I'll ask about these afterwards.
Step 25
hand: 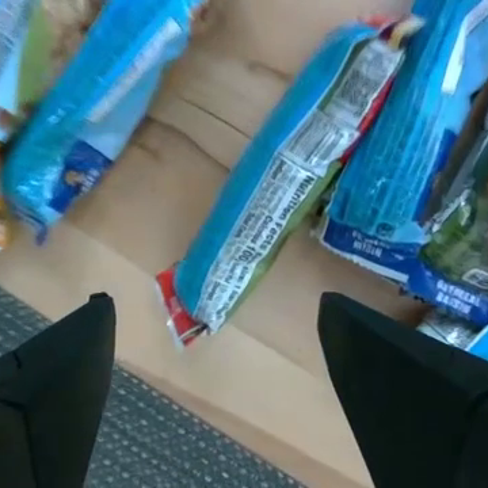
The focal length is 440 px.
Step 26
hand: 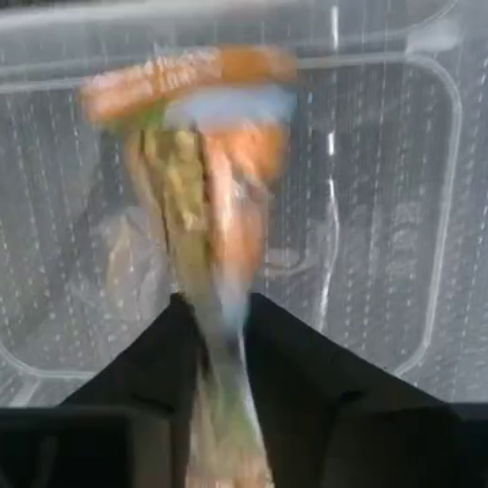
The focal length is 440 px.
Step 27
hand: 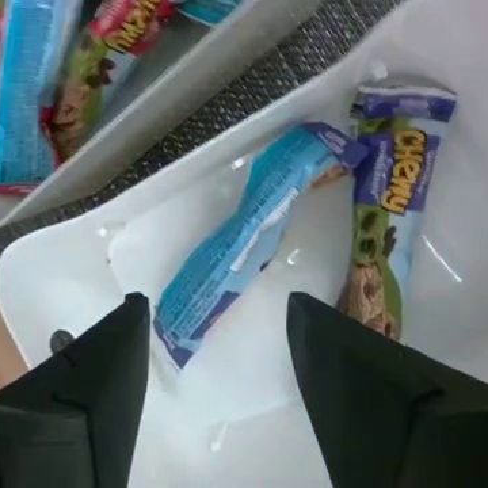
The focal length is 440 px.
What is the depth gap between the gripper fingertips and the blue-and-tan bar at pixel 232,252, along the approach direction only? 8.2 cm or so.
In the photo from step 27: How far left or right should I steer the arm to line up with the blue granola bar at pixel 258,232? Probably 2.0 cm to the right.
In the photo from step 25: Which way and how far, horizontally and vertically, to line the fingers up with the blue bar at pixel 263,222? The offset is 1.6 cm to the right and 0.9 cm up.
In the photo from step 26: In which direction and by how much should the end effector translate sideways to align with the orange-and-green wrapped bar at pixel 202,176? 0.7 cm to the left to line up with the orange-and-green wrapped bar at pixel 202,176.
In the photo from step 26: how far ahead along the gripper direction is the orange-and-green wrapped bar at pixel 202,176 Roughly 0.5 cm.
